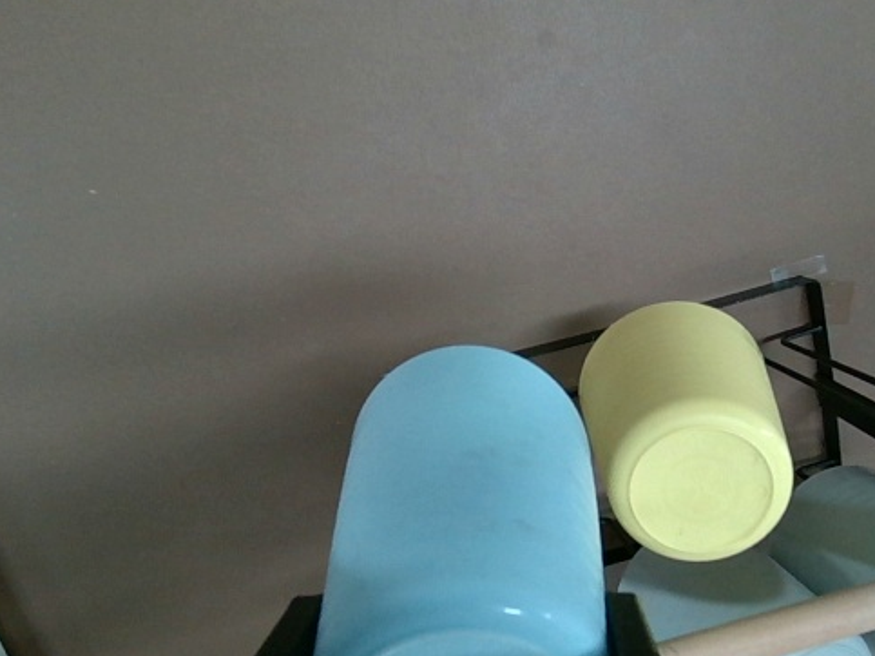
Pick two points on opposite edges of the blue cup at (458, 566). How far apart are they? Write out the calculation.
Actual size ~ 5.3 cm
Endpoints: (330, 566), (602, 566)
Apparent size = 602 - 330 = 272 px
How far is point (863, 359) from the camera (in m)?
0.389
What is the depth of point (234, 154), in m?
0.323
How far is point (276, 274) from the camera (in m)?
0.339
